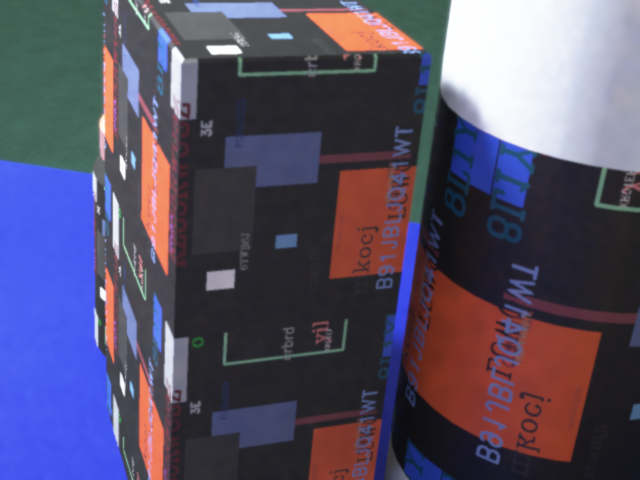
what is distance of point 390,387 to the camera
Tell me briefly. 435 mm or so.
What's the range from the camera to point 112,117? Answer in a sentence. I'd estimate 338 mm.
Depth to point 538,35, please. Answer in a sentence. That's 246 mm.
From this vantage point, how far off is point 320,109? Answer in a sentence. That's 259 mm.
Estimate the camera's range to point 547,274. Answer in a sentence. It's 266 mm away.
